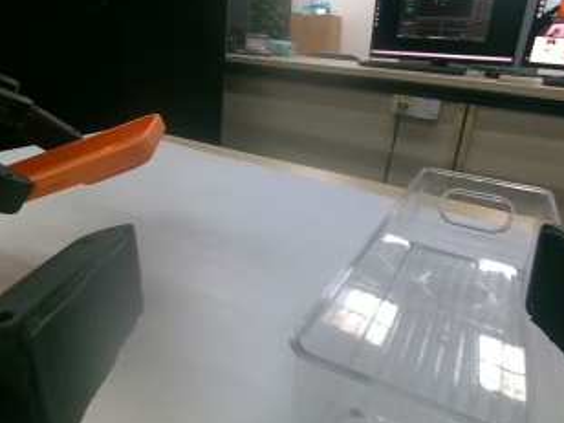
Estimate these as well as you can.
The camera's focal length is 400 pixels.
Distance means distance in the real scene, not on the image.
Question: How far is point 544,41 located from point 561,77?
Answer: Taking depth into account, point 544,41 and point 561,77 are 0.15 m apart.

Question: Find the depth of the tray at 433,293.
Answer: The picture puts the tray at 433,293 at a depth of 0.29 m.

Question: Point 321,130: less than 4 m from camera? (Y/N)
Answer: Y

